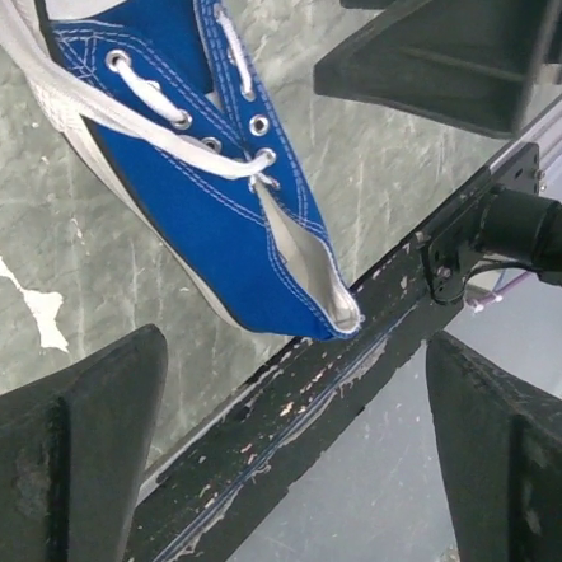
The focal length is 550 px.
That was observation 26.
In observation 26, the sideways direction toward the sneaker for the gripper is left.
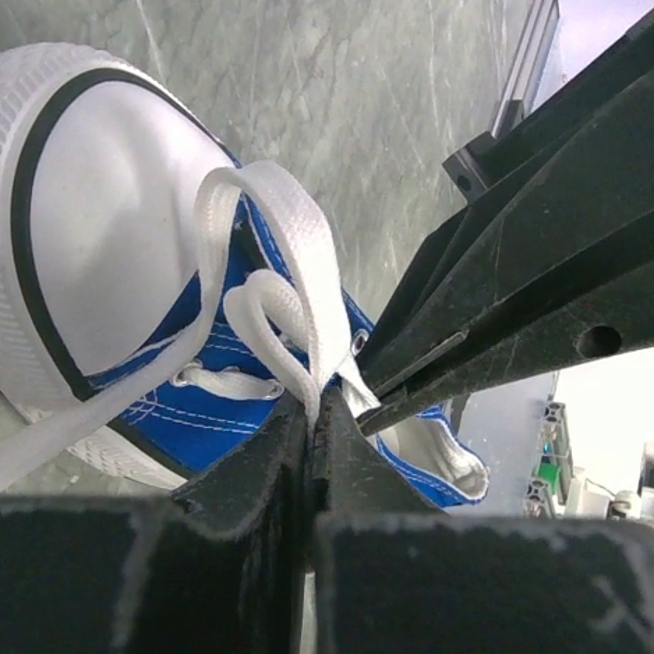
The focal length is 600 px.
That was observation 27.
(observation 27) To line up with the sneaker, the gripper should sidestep left.
